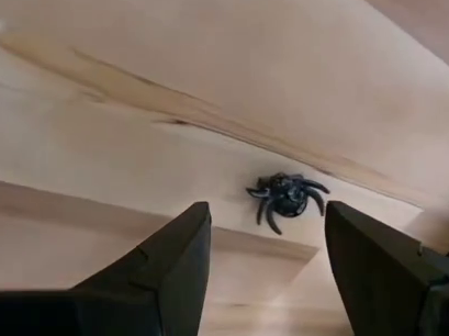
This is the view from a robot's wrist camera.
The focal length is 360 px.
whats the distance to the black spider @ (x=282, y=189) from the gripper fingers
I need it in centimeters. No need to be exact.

~2 centimeters

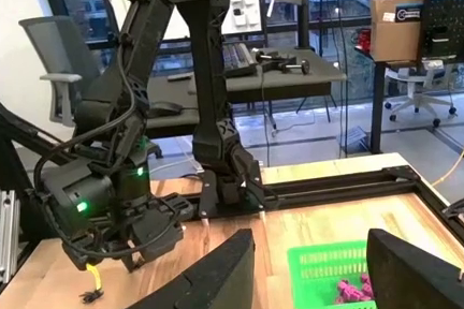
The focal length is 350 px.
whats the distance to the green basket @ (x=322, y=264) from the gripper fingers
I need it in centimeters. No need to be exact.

~40 centimeters

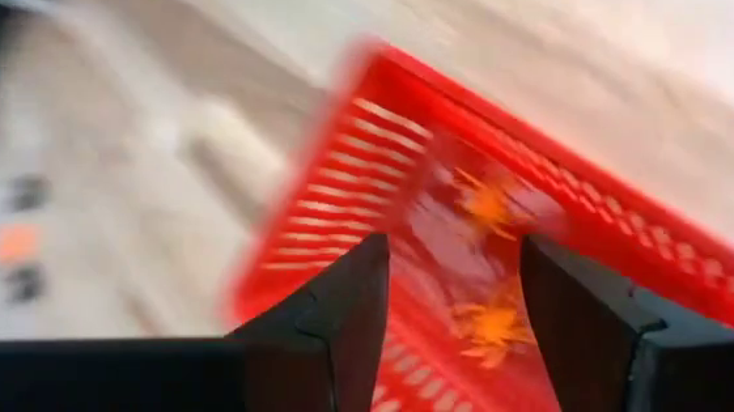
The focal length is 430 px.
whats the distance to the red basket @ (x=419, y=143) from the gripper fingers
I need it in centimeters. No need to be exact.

~8 centimeters

